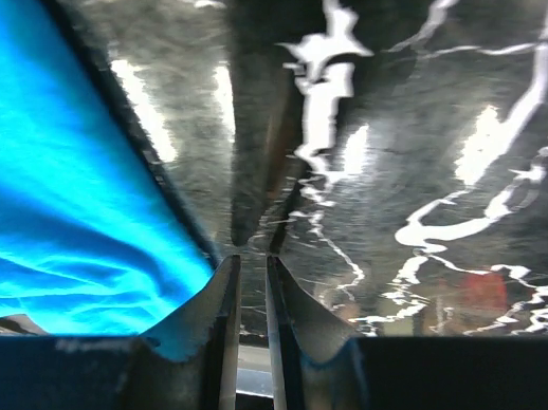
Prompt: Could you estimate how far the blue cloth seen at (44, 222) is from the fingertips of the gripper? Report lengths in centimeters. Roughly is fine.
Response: Approximately 7 centimeters

